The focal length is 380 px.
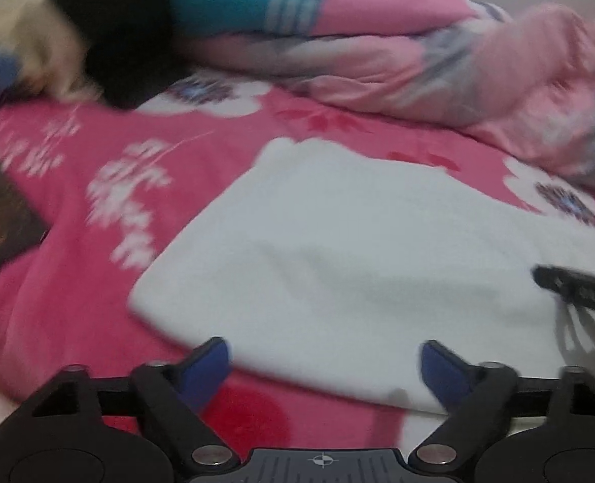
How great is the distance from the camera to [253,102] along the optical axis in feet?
1.738

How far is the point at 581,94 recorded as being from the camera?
1.809 feet

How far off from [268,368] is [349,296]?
6.2cm

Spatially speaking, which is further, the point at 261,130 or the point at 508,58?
the point at 508,58

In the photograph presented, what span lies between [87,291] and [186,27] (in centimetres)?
55.5

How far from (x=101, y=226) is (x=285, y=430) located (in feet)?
0.567

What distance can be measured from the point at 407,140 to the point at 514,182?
0.170 m

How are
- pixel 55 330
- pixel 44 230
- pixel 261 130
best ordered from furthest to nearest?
1. pixel 261 130
2. pixel 44 230
3. pixel 55 330

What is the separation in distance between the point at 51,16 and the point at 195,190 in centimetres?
37.3

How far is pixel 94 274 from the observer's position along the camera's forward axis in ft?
0.641

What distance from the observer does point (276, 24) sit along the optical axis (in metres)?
0.536

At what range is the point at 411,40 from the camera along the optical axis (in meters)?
0.570

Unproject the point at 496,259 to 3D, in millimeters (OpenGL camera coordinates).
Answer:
(147, -12, -255)

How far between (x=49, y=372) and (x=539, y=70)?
2.607 ft

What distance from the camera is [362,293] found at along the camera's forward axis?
0.672 feet

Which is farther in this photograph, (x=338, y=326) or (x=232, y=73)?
(x=232, y=73)

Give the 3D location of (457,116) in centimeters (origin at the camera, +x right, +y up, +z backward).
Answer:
(26.0, 20.9, -56.7)

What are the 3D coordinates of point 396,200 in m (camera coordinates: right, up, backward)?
(0.083, 0.035, -0.311)

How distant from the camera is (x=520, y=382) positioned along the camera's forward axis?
0.269 ft

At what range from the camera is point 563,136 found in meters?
0.514

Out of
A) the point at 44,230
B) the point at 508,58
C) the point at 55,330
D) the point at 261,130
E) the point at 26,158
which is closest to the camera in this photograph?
the point at 55,330

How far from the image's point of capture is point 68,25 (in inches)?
14.79

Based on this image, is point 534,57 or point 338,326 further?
point 534,57
